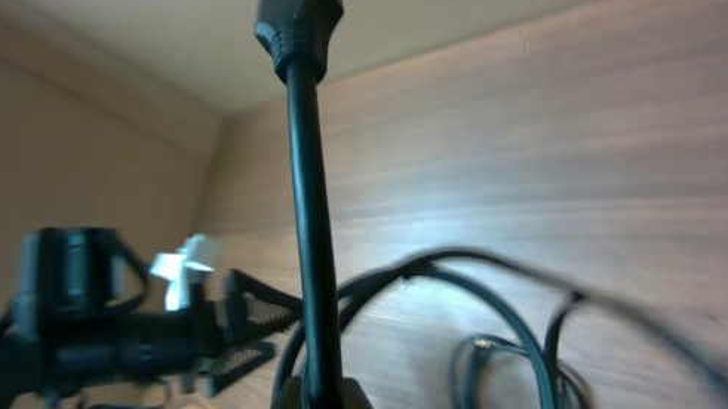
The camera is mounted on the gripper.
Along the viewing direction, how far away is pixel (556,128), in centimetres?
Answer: 52.9 centimetres
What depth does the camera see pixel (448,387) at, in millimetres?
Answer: 501 millimetres
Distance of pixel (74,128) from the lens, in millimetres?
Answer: 829 millimetres
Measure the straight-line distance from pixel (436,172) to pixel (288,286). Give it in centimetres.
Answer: 28.3 centimetres
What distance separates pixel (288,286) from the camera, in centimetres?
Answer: 71.8 centimetres
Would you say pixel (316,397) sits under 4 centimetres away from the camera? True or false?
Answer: false
